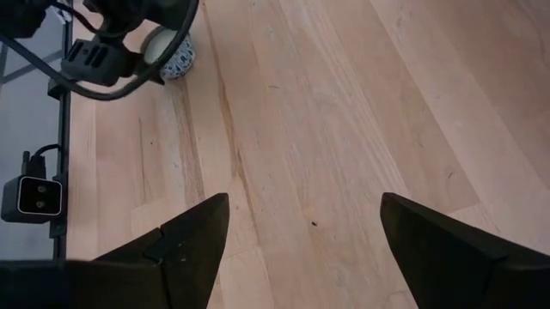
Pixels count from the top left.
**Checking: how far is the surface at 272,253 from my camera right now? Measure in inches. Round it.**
10 inches

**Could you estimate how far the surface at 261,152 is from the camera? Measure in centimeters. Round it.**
29 centimeters

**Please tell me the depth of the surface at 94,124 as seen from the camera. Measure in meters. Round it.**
0.37 meters

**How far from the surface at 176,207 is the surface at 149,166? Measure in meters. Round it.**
0.07 meters

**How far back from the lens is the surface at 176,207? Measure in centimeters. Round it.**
30 centimeters

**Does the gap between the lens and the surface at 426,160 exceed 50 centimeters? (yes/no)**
no

